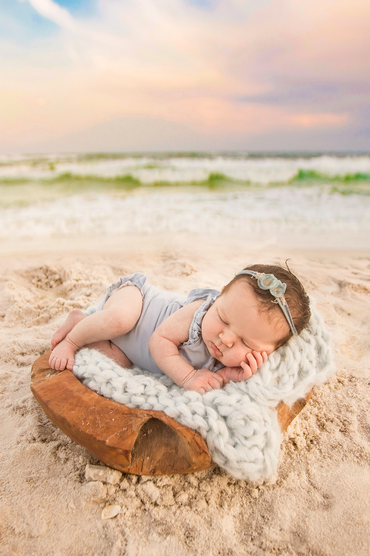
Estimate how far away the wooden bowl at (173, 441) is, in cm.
49.0
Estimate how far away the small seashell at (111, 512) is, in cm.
47.2
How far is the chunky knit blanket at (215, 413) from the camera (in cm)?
53.0
